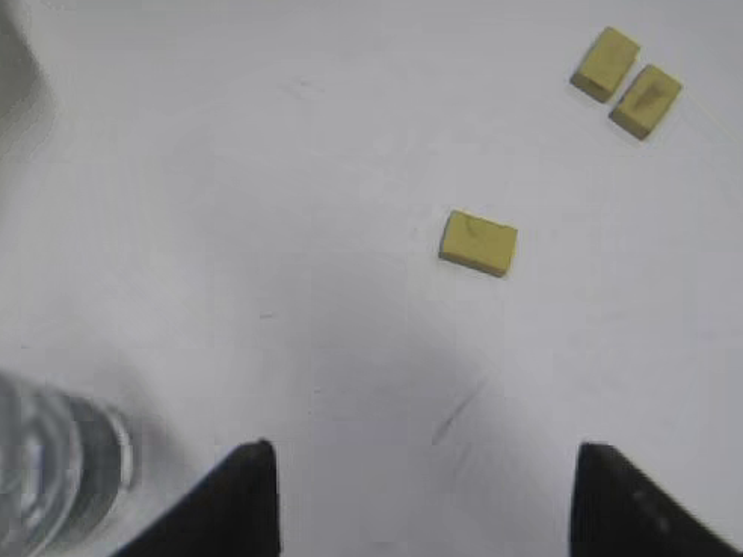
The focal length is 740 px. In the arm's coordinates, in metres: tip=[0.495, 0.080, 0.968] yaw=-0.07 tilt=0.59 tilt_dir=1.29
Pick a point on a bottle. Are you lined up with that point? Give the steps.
Bottle: at (30, 464)
Spot straight below the gripper: (351, 476)
Gap right in the image ≈ -0.088 m
Gap up in the image ≈ 0.007 m
Image right, in the arm's axes = (cos(yaw), sin(yaw)) = (cos(-0.07), sin(-0.07)) = (0.998, -0.070)
Image up, in the arm's axes = (-sin(yaw), cos(yaw)) = (0.070, 0.998)
Move = gap right · image right + gap up · image up = -0.088 · (0.998, -0.070) + 0.007 · (0.070, 0.998) = (-0.087, 0.013) m
Target = tip + move = (0.495, 0.080) + (-0.087, 0.013) = (0.408, 0.093) m
Distance to move = √((-0.087)² + 0.013²) = 0.088 m
Lined up (within 0.02 m)? 0.088 ≥ 0.02, so no
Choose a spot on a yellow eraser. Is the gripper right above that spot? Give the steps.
Yellow eraser: at (476, 242)
Spot straight below the gripper: (351, 476)
Gap right in the image ≈ 0.053 m
Gap up in the image ≈ 0.103 m
Image right, in the arm's axes = (cos(yaw), sin(yaw)) = (cos(-0.07), sin(-0.07)) = (0.998, -0.070)
Image up, in the arm's axes = (-sin(yaw), cos(yaw)) = (0.070, 0.998)
Move = gap right · image right + gap up · image up = 0.053 · (0.998, -0.070) + 0.103 · (0.070, 0.998) = (0.060, 0.099) m
Target = tip + move = (0.495, 0.080) + (0.060, 0.099) = (0.555, 0.179) m
Distance to move = √(0.060² + 0.099²) = 0.116 m
Lined up (within 0.02 m)? 0.116 ≥ 0.02, so no
